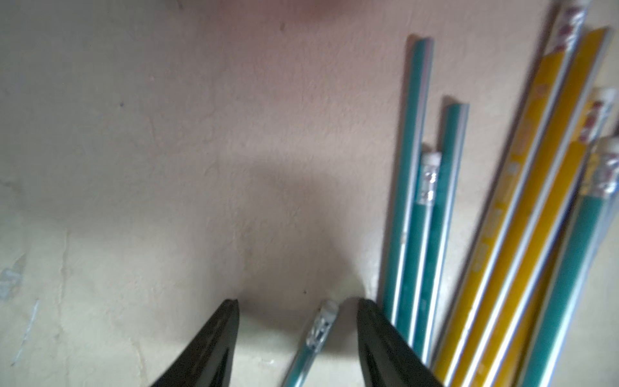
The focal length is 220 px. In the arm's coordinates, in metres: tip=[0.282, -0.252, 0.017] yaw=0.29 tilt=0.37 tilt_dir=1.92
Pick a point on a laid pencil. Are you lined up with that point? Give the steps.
Laid pencil: at (523, 137)
Going straight down, the gripper lands at: (301, 310)
Error right in the picture: about 0.084 m
Error up in the picture: about 0.068 m
Picture right, in the arm's axes = (cos(yaw), sin(yaw)) = (cos(0.29), sin(0.29)) = (0.958, 0.286)
Picture up, in the arm's axes = (-sin(yaw), cos(yaw)) = (-0.286, 0.958)
Move = error right * picture right + error up * picture up = 0.084 * (0.958, 0.286) + 0.068 * (-0.286, 0.958) = (0.061, 0.089) m
Target = tip + move = (0.282, -0.252) + (0.061, 0.089) = (0.343, -0.163) m
Distance to move = sqrt(0.061^2 + 0.089^2) = 0.108 m
Lined up (within 0.02 m)? 0.108 >= 0.02, so no
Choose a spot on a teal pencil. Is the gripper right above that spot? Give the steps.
Teal pencil: at (424, 46)
Going straight down, the gripper lands at: (301, 310)
Error right in the picture: about 0.047 m
Error up in the picture: about 0.100 m
Picture right, in the arm's axes = (cos(yaw), sin(yaw)) = (cos(0.29), sin(0.29)) = (0.958, 0.286)
Picture up, in the arm's axes = (-sin(yaw), cos(yaw)) = (-0.286, 0.958)
Move = error right * picture right + error up * picture up = 0.047 * (0.958, 0.286) + 0.100 * (-0.286, 0.958) = (0.016, 0.109) m
Target = tip + move = (0.282, -0.252) + (0.016, 0.109) = (0.298, -0.143) m
Distance to move = sqrt(0.016^2 + 0.109^2) = 0.110 m
Lined up (within 0.02 m)? 0.110 >= 0.02, so no
